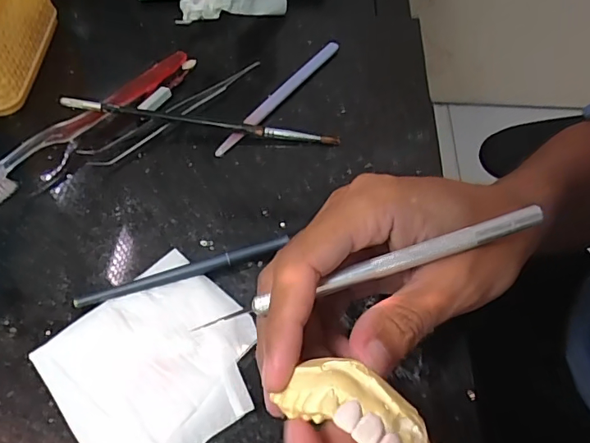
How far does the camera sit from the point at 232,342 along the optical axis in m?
0.248

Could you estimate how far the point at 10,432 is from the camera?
0.232 m

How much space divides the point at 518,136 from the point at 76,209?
1.419 feet

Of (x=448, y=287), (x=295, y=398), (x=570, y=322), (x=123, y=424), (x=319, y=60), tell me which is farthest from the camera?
(x=570, y=322)

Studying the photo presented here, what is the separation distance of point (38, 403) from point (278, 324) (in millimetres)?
149

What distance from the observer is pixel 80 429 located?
0.229m

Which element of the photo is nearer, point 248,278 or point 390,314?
point 390,314

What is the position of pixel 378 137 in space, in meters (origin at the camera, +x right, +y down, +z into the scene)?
(0.058, -0.058, 0.337)

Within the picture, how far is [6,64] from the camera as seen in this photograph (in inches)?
13.14

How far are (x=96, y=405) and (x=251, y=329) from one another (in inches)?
3.21

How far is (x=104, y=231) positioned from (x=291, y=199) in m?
0.116

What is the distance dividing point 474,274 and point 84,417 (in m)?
0.188

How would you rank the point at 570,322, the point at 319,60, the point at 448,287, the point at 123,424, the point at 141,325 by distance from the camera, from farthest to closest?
1. the point at 570,322
2. the point at 319,60
3. the point at 141,325
4. the point at 123,424
5. the point at 448,287

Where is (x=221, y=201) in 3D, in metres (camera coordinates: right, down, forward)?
(-0.046, -0.012, 0.305)

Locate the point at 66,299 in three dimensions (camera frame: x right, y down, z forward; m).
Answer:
(-0.127, 0.043, 0.270)

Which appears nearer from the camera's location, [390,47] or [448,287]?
[448,287]

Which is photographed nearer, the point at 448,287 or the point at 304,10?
the point at 448,287

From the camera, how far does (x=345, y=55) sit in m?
0.388

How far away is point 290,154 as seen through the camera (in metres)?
0.332

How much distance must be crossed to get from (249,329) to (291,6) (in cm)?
32.3

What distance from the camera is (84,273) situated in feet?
0.921

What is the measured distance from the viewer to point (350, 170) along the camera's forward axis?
0.322m

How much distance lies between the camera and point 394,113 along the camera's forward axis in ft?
1.144
